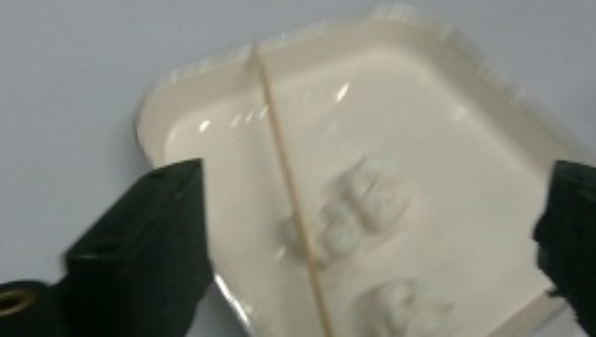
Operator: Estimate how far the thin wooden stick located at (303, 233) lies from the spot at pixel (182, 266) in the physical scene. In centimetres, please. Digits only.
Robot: 10.2
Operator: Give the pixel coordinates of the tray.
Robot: (182, 91)
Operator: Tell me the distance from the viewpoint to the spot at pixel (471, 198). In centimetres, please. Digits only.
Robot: 20.2
